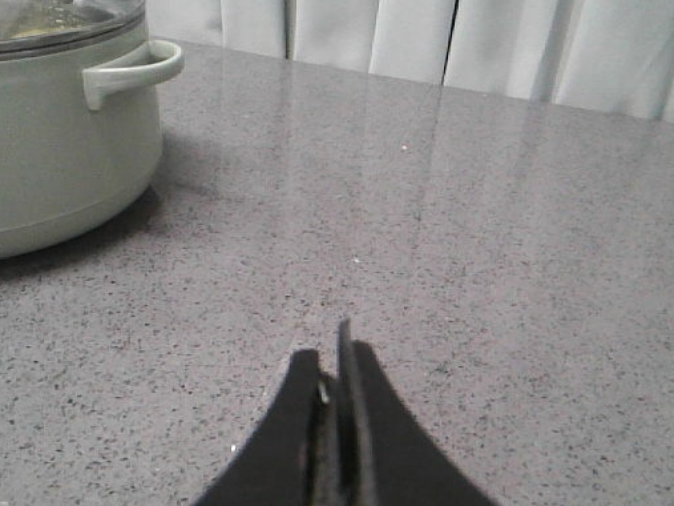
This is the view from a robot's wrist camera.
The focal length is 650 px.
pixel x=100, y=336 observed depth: 14.1 inches
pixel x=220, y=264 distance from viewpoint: 16.8 inches
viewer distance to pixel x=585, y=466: 12.4 inches
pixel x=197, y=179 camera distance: 20.6 inches
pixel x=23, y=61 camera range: 13.1 inches
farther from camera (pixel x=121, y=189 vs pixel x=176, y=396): pixel x=121, y=189
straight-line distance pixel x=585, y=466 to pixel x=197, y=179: 13.6 inches
